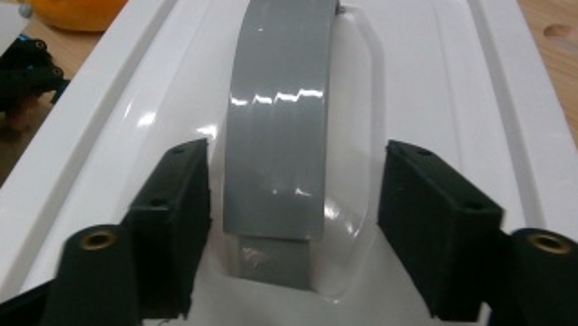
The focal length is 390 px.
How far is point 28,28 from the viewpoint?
1.170ft

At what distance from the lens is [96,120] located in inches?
5.25

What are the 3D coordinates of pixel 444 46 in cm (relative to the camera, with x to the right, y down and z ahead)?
(6.4, -4.8, 16.7)

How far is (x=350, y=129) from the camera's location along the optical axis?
0.140 metres

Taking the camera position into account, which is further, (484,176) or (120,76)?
(120,76)

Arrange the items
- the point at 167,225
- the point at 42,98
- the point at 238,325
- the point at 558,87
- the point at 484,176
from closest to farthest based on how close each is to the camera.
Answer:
the point at 167,225
the point at 238,325
the point at 484,176
the point at 42,98
the point at 558,87

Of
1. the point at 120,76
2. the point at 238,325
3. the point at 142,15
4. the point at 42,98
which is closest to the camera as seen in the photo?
the point at 238,325

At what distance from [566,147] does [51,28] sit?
0.409 m

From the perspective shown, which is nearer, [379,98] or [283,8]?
[283,8]

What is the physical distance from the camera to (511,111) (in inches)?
5.58

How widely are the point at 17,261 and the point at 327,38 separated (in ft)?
0.352

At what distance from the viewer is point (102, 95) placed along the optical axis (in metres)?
0.137

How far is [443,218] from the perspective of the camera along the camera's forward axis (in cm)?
7.6

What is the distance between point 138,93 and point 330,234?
9.4 cm

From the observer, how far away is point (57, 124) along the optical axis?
129 mm

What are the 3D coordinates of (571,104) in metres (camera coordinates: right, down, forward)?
(0.229, -0.048, 0.338)

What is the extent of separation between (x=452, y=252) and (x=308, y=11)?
82mm

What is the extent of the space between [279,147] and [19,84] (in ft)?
0.731

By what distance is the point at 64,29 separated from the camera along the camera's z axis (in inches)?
14.08

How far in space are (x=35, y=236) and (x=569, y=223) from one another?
0.145 m

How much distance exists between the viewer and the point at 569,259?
66 millimetres

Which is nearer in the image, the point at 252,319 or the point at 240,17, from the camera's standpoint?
the point at 252,319

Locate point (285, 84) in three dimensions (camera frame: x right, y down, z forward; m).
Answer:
(-0.001, -0.022, 0.110)
